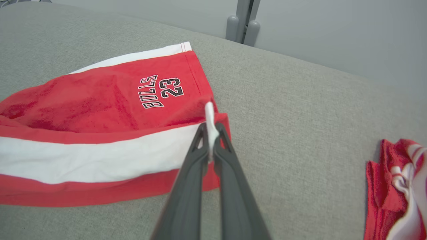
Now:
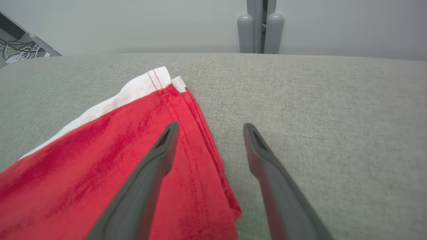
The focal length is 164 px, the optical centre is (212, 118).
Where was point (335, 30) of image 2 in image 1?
[292, 42]
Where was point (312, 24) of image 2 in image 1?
[278, 34]
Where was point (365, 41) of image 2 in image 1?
[311, 54]
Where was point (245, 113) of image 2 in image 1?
[224, 67]
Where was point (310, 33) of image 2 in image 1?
[276, 40]
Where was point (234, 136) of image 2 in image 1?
[216, 76]
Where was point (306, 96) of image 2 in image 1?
[257, 65]
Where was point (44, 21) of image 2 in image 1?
out of view
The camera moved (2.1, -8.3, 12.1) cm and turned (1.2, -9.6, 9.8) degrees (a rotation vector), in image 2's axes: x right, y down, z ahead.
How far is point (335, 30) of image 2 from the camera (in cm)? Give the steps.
Same point in image 1: (292, 42)
Lens distortion: too large to triangulate
Estimated depth ≈ 35.7 cm
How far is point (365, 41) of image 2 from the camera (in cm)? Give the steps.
Same point in image 1: (311, 54)
Lens distortion: too large to triangulate
Estimated depth ≈ 35.9 cm
